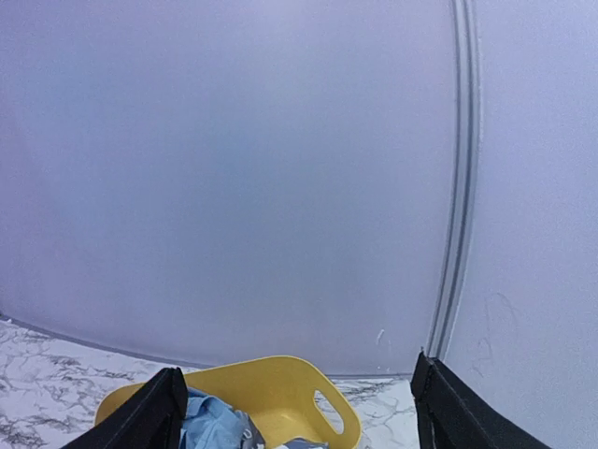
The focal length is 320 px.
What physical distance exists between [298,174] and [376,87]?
0.596ft

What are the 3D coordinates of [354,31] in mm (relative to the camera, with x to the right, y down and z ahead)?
(97, -293, 430)

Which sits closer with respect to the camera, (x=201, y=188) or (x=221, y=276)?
(x=201, y=188)

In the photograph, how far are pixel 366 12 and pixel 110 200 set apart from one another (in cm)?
55.2

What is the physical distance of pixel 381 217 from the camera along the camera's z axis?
0.50 m

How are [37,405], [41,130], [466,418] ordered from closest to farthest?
[466,418] → [37,405] → [41,130]

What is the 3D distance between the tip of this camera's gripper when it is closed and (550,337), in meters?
0.31

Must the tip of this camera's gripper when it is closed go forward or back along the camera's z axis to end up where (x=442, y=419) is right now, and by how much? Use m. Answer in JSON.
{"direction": "back", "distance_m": 0.027}

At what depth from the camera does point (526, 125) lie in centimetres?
30.0

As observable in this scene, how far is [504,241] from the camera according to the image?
36.4 cm

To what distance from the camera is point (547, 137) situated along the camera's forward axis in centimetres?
26.1

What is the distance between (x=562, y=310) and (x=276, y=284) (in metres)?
0.43

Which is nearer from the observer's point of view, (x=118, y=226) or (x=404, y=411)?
(x=404, y=411)

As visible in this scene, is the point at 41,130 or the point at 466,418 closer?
the point at 466,418

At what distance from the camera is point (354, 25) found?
0.43 metres

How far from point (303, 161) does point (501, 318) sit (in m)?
0.37

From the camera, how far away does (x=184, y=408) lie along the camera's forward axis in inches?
3.37

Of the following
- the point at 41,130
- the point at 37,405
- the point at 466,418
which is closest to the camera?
the point at 466,418

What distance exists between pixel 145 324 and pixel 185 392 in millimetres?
602

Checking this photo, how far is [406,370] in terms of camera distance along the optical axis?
0.56 m

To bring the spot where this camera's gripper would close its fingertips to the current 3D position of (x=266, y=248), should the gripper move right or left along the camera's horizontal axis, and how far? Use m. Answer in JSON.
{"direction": "left", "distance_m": 0.042}

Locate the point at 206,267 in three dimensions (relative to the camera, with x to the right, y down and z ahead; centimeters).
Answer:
(-14.8, 7.9, 54.9)

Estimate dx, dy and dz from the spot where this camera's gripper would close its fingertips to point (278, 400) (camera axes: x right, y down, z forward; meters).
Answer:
(-0.021, 0.234, 0.369)

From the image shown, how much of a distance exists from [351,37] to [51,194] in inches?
25.76

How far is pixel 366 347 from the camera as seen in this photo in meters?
0.56

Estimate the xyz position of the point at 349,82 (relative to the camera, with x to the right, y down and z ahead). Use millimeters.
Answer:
(88, -211, 452)

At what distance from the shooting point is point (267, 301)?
55.3 centimetres
